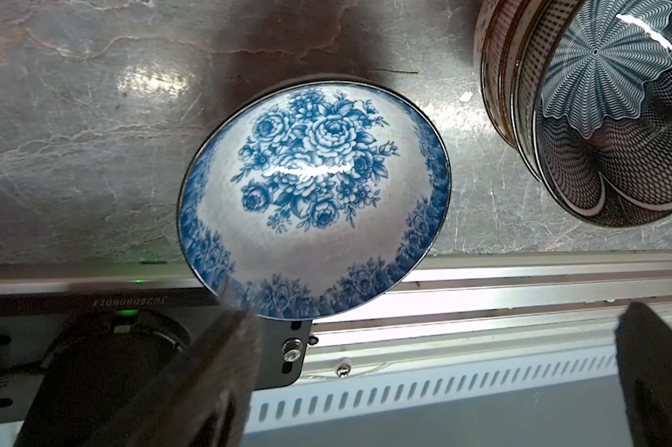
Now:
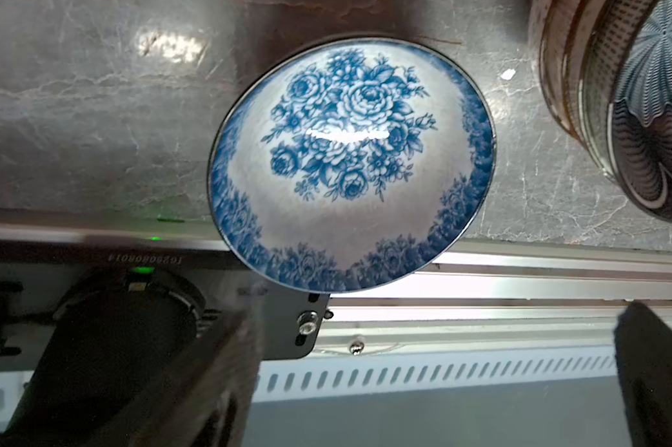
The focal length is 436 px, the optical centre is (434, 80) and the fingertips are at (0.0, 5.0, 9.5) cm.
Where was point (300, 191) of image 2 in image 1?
[272, 225]
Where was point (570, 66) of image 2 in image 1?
[504, 92]
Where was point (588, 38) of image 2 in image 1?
[514, 68]
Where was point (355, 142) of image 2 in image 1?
[323, 173]
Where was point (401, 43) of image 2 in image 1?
[350, 83]
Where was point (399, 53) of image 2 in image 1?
[354, 89]
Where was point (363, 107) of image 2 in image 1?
[328, 140]
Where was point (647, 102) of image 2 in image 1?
[586, 116]
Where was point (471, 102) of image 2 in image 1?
[423, 130]
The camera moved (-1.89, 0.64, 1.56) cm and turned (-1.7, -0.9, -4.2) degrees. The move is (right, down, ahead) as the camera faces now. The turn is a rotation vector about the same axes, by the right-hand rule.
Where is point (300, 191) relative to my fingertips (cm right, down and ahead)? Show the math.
In image 1: (272, 225)
Lens distortion: small
Corrected for the turn = (272, 225) rotated by (1.7, 0.9, 4.2) degrees = (272, 198)
Disparity in x = 272 - 300 = -28 px
Pixels from centre = 272 - 434 = -162 px
Depth = (focal length * move right - pixels from centre * move ahead) / disparity = (436 * (-1.89) - (-162) * 1.56) / (-28) = (-824.04 - (-252.72)) / (-28) = -571.32 / (-28) = 20.4 cm
Right of the camera ≈ -6.3 cm
Down from the camera ≈ 4.9 cm
Offset = (right, down, depth) - fingertips = (-6.3, 4.9, 20.4) - (0.0, 5.0, 9.5) = (-6.3, -0.1, 10.9) cm
Would closing now pinch that exact spot? no
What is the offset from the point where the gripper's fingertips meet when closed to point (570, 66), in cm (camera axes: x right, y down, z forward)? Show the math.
In image 1: (504, 92)
Lens distortion: small
Corrected for the turn = (504, 92) rotated by (1.7, 0.9, 4.2) degrees = (510, 84)
Disparity in x = 510 - 570 = -60 px
Pixels from centre = 510 - 434 = 76 px
Depth = (focal length * move right - pixels from centre * move ahead) / disparity = (436 * (-1.89) - 76 * 1.56) / (-60) = (-824.04 - 118.56) / (-60) = -942.6 / (-60) = 15.7 cm
Right of the camera = (x - centre x) * depth / focal length = (570 - 434) * 15.7 / 436 = 4.9 cm
Down from the camera = (y - centre y) * depth / focal length = (66 - 80) * 15.7 / 436 = -0.5 cm
Offset = (right, down, depth) - fingertips = (4.9, -0.5, 15.7) - (0.0, 5.0, 9.5) = (4.9, -5.5, 6.2) cm
Would closing now pinch that exact spot? no
